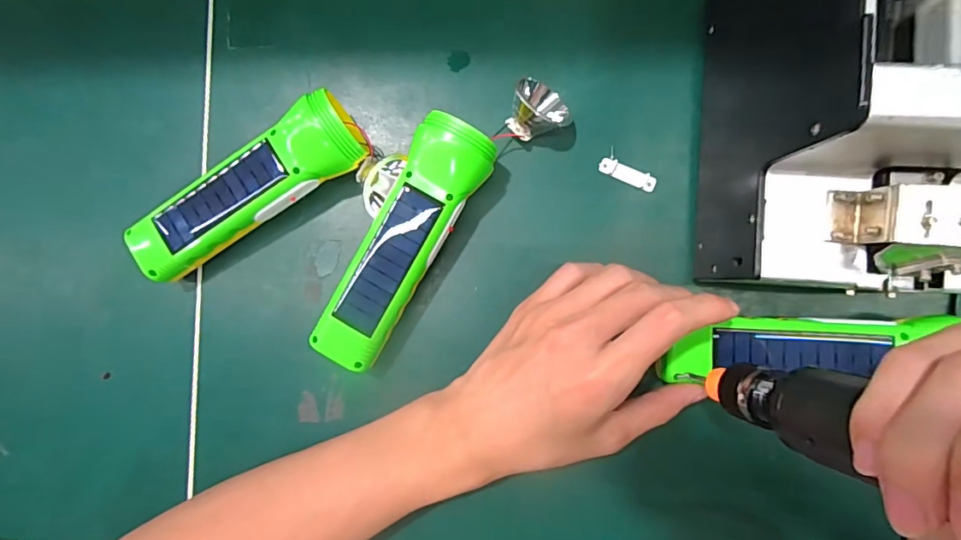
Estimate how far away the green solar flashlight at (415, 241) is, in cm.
31.0
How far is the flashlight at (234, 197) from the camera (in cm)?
31.7
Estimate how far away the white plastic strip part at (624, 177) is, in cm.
32.1
